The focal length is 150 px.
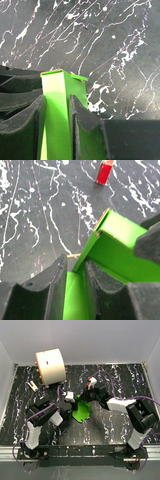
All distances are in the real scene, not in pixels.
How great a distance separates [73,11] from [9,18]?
142mm

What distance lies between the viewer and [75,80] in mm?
179

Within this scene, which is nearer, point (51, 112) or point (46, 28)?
point (51, 112)

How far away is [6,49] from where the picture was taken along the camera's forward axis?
28.6cm

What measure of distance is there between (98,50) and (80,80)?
59mm

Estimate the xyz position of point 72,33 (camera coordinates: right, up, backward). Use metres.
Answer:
(-0.012, 0.075, -0.243)

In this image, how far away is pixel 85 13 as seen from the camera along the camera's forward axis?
0.24m

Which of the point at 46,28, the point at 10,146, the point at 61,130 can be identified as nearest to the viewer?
the point at 10,146

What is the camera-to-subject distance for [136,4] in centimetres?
21.8

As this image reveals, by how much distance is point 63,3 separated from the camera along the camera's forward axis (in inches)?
10.22

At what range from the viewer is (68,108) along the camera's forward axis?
143 millimetres

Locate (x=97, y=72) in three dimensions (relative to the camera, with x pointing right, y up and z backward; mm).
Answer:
(25, 11, -219)

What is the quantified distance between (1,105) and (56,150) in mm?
65

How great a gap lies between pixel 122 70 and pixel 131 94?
34 mm

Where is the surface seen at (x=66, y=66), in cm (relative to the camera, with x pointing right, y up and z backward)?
(-2.1, 2.1, -23.7)

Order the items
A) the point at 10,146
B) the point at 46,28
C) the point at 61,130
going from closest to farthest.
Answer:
1. the point at 10,146
2. the point at 61,130
3. the point at 46,28

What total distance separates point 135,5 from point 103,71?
0.335ft

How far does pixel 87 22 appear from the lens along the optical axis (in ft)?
0.78

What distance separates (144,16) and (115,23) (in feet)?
0.12

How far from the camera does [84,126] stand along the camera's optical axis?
0.233 ft

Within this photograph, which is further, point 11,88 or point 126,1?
point 126,1

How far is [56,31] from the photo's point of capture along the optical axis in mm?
254
